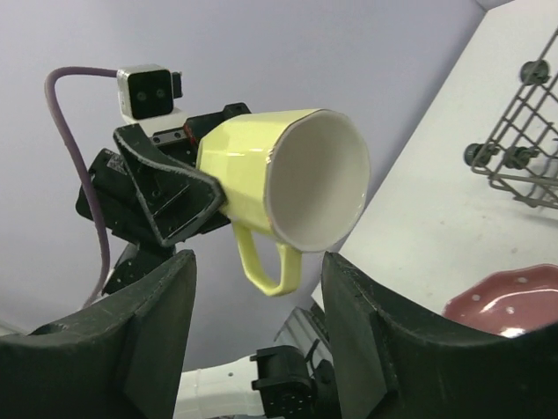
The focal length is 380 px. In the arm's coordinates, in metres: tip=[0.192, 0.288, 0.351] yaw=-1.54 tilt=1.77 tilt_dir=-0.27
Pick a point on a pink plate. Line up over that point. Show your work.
Pink plate: at (525, 298)
Going straight down, the gripper lands: right of the image
Gap right in the image ≈ 0.012 m (measured in the arm's xy plane; from this camera angle, the point appears left of the landing spot)
Gap up in the image ≈ 0.151 m
Image right, in the arm's axes = (cos(yaw), sin(yaw)) = (cos(-1.54), sin(-1.54)) = (0.031, -1.000)
Image up, in the arm's axes = (-sin(yaw), cos(yaw)) = (1.000, 0.031)
Move = gap right * image right + gap up * image up = 0.012 * (0.031, -1.000) + 0.151 * (1.000, 0.031) = (0.151, -0.007) m
Goal = tip + move = (0.192, 0.288) + (0.151, -0.007) = (0.343, 0.281) m
Distance to move = sqrt(0.151^2 + (-0.007)^2) = 0.151 m
Lined up before moving (within 0.02 m)? 0.151 >= 0.02, so no
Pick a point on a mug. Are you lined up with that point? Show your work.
Mug: at (285, 158)
Going straight down, the gripper lands: right of the image
Gap right in the image ≈ 0.017 m (measured in the arm's xy plane; from this camera angle, the point appears left of the landing spot)
Gap up in the image ≈ 0.076 m
Image right, in the arm's axes = (cos(yaw), sin(yaw)) = (cos(-1.54), sin(-1.54)) = (0.031, -1.000)
Image up, in the arm's axes = (-sin(yaw), cos(yaw)) = (1.000, 0.031)
Move = gap right * image right + gap up * image up = 0.017 * (0.031, -1.000) + 0.076 * (1.000, 0.031) = (0.077, -0.015) m
Goal = tip + move = (0.192, 0.288) + (0.077, -0.015) = (0.269, 0.273) m
Distance to move = sqrt(0.077^2 + (-0.015)^2) = 0.078 m
Lined up (within 0.02 m)? 0.078 >= 0.02, so no
